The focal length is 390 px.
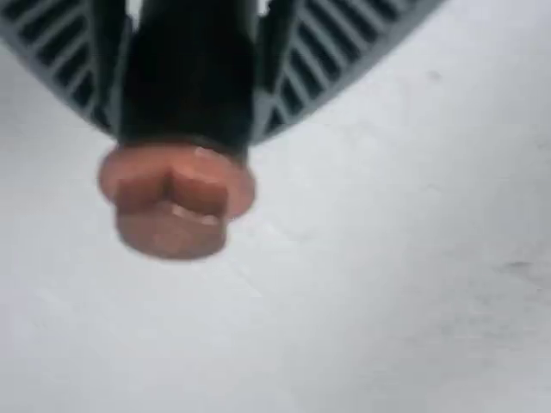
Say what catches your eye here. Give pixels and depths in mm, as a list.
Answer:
- black sleeve [188,69]: 103 mm

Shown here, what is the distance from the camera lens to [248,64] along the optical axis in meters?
0.112

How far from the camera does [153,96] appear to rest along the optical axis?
0.331 feet
